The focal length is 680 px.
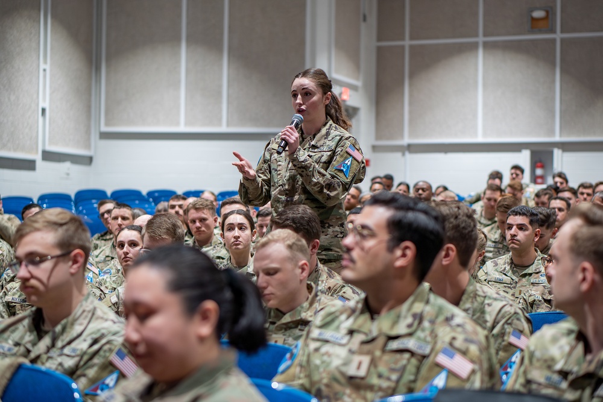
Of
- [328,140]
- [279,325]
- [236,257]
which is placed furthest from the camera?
[236,257]

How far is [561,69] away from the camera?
39.9ft

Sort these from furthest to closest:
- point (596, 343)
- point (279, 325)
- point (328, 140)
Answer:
point (328, 140) → point (279, 325) → point (596, 343)

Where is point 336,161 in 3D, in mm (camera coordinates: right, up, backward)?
(170, 192, -3326)

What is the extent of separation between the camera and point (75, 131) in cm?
1091

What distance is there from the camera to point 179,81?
11250 millimetres

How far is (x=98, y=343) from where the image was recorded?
2.05 meters

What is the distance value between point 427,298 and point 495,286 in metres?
2.85

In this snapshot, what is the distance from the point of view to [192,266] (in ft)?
4.60

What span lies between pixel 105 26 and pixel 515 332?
10367 millimetres

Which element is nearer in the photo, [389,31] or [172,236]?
[172,236]

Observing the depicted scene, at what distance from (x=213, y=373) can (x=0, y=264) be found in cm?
380

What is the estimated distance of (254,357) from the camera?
7.23 feet

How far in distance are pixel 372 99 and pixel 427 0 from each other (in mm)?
2076

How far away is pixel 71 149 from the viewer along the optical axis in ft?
35.4

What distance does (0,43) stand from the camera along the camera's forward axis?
359 inches

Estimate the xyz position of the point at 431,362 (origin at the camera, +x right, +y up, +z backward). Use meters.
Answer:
(0.32, -0.40, -1.67)

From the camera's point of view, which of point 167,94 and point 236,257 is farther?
point 167,94

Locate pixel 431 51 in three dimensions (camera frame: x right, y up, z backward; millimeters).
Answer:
(2427, 2793, -12688)

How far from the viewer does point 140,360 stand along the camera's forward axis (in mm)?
1360

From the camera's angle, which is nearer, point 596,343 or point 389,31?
point 596,343

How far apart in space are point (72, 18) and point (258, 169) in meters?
8.31

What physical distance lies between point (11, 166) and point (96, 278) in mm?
5678
